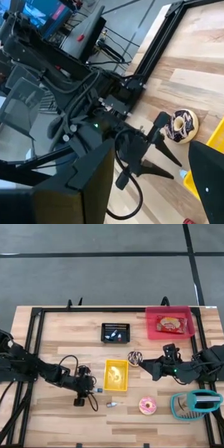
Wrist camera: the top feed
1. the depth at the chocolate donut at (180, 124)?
Measured from the camera, the chocolate donut at (180, 124) is 46.1 centimeters away.
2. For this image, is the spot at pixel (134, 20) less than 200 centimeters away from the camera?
no
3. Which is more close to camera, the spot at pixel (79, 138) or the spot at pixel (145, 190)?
For the spot at pixel (79, 138) versus the spot at pixel (145, 190), closer to the camera is the spot at pixel (79, 138).
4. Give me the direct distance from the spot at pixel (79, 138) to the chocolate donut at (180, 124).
The chocolate donut at (180, 124) lies at a distance from the spot at pixel (79, 138) of about 23.5 centimeters.
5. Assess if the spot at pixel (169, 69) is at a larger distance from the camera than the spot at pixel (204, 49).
yes
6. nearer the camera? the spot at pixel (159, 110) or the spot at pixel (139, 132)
Of the spot at pixel (159, 110) and the spot at pixel (139, 132), the shallower in depth is the spot at pixel (139, 132).
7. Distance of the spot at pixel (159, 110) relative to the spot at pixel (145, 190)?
As the crow flies, the spot at pixel (145, 190) to the spot at pixel (159, 110) is 21.8 centimeters.
